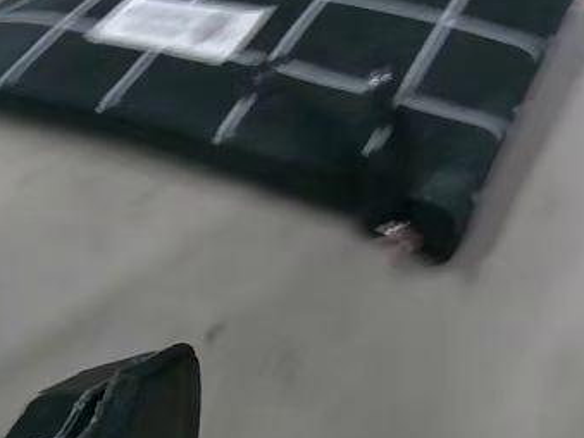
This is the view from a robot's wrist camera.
The camera is separated from pixel column 252, row 268 by 0.16 metres.
The depth of pixel column 76, row 171 is 0.20 metres.
Measured from the camera, pixel column 43, row 130 sits behind pixel column 293, row 426 by 0.09 metres.
Pixel column 104, row 42 appears at a camera distance of 0.22 metres.
